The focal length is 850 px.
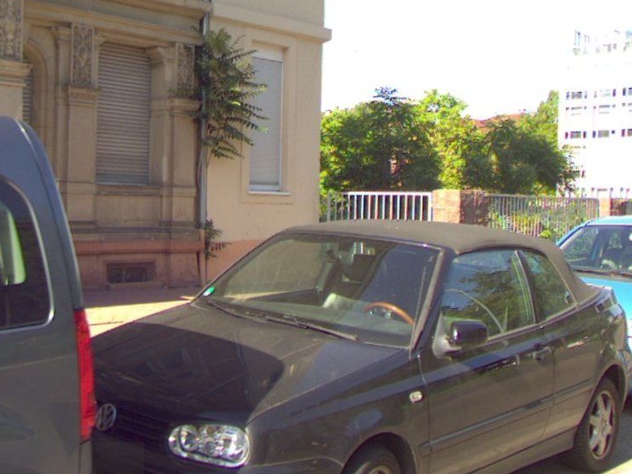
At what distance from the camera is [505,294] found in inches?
192

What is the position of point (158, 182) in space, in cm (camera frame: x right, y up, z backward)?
(-241, 80, -1300)

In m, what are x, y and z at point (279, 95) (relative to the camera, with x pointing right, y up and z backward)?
(-0.64, 2.35, -15.02)

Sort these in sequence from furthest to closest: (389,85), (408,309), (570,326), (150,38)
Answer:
(389,85), (150,38), (570,326), (408,309)

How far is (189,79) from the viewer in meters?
13.1

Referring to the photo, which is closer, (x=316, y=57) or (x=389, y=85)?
(x=316, y=57)

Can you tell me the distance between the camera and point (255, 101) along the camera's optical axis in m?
14.5

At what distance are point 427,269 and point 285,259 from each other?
0.81m

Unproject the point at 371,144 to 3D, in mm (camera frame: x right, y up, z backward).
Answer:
(2192, 3746, -37064)

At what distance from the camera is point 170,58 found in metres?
12.9

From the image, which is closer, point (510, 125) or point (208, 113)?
point (208, 113)

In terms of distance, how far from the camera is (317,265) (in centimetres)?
457

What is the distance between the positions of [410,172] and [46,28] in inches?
1114

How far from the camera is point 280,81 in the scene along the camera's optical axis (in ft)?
49.1

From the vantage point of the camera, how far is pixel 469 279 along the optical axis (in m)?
4.52

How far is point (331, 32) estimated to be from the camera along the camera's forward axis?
614 inches

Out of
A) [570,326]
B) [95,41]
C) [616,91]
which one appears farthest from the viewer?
[616,91]

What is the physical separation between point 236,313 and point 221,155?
9387 millimetres

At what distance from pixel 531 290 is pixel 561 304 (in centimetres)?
23

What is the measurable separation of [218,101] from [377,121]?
24252mm

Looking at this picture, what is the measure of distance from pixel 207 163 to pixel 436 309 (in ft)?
31.6

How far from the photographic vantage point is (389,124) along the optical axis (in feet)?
123

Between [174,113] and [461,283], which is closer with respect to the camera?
[461,283]
